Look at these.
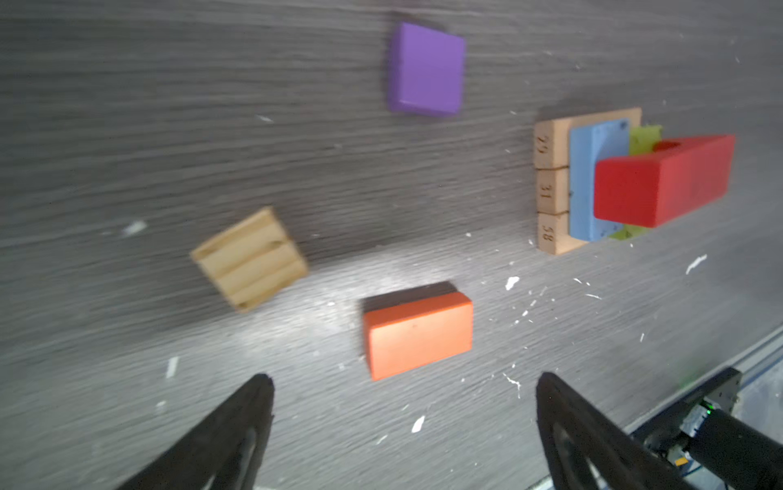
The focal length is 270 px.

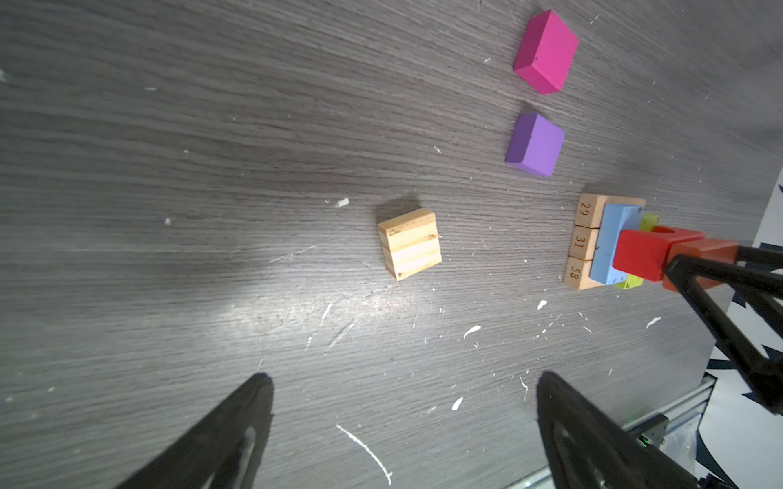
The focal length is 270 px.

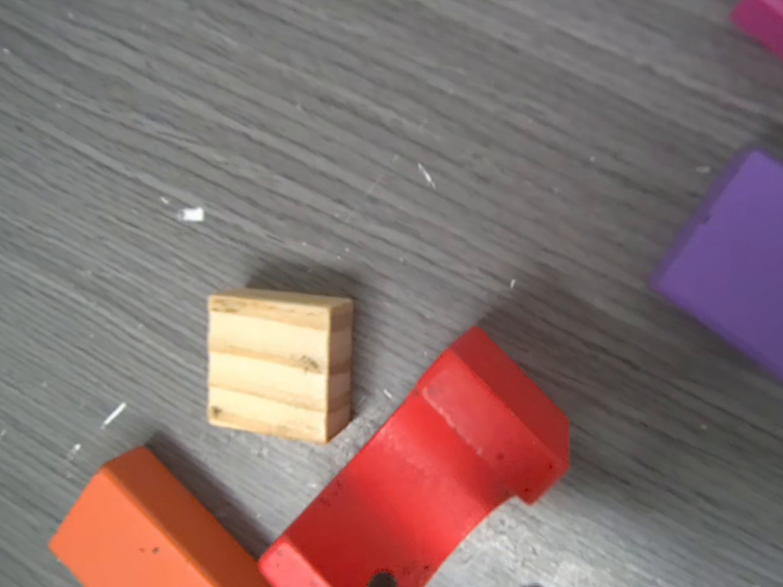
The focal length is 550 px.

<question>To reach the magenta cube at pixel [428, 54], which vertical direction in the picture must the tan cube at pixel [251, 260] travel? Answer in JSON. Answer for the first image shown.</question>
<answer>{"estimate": "up"}</answer>
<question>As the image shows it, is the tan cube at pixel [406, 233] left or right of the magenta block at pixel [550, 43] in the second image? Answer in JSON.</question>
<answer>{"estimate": "left"}</answer>
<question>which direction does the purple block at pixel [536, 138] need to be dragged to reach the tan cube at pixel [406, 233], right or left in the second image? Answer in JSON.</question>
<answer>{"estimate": "left"}</answer>
